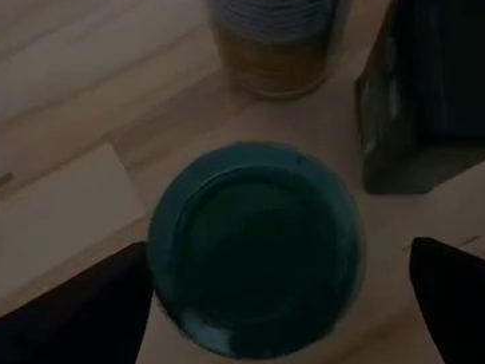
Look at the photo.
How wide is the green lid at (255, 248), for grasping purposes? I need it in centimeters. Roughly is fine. That'd be about 5 centimeters.
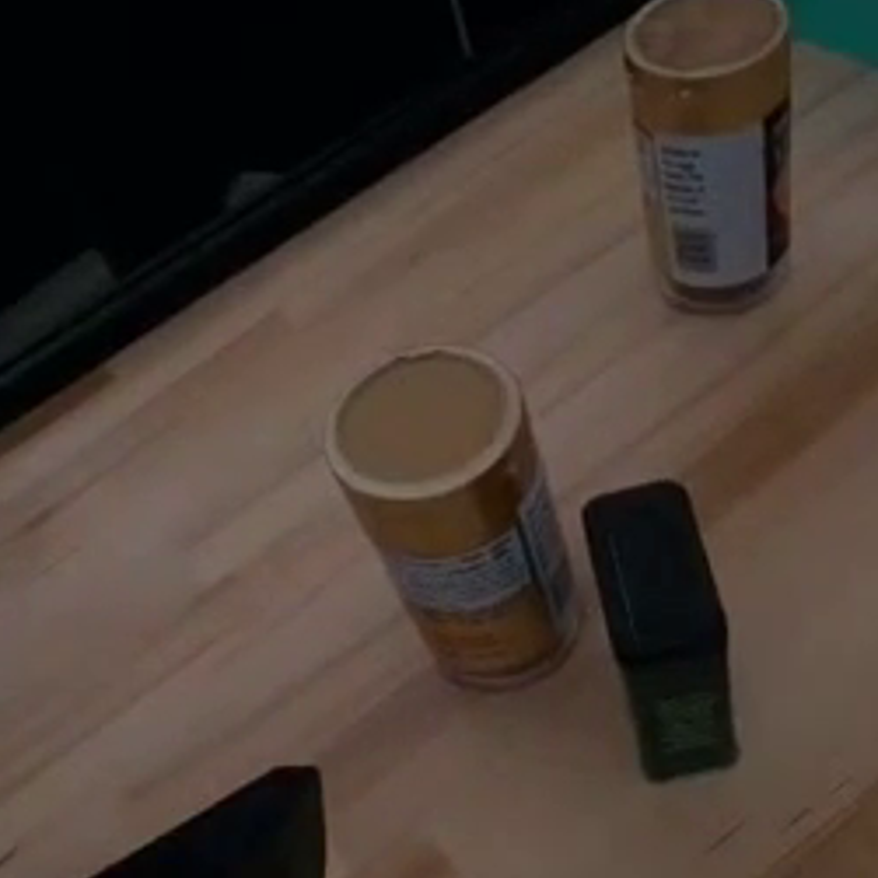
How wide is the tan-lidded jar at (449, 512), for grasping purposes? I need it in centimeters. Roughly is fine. That'd be about 5 centimeters.
